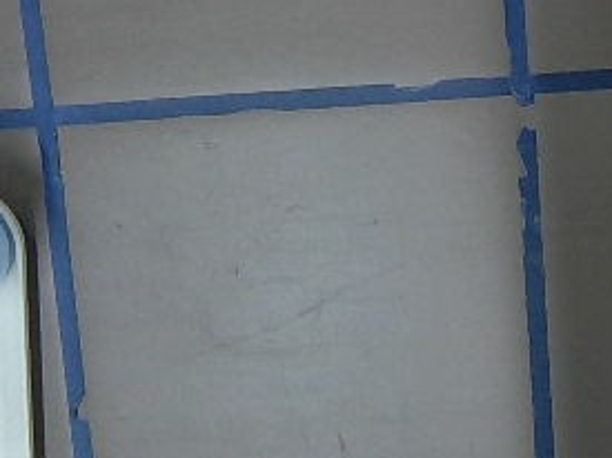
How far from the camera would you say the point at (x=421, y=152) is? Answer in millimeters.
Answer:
Roughly 517 millimeters from the viewpoint.
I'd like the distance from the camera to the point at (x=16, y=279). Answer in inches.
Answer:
It's roughly 22 inches from the lens.
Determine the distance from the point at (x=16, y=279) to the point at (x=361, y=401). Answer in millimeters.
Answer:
That's roughly 187 millimeters.
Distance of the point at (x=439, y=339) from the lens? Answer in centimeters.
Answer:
Roughly 54 centimeters.
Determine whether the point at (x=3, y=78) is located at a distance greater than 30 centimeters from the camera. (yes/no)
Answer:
yes
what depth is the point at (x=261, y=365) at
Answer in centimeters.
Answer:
Somewhere near 56 centimeters.
